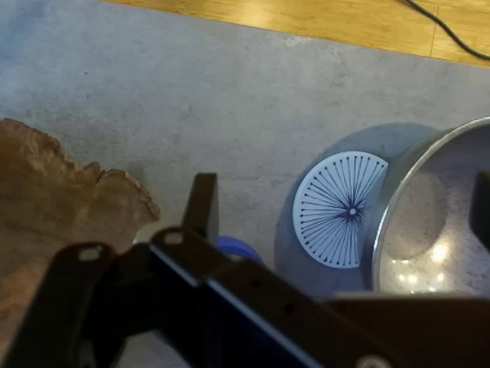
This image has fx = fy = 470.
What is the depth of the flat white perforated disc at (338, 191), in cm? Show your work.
Real size: about 10.0 cm
Endpoints: (317, 260), (351, 150)
Size in pixels = sqrt((351 - 317)^2 + (260 - 150)^2) = 115 px
Distance from the camera = focal length * real size / size in pixels = 470 * 10.0 / 115 = 40.9 cm
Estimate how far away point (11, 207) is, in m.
0.335
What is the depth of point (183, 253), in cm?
10.9
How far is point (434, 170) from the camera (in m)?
0.426
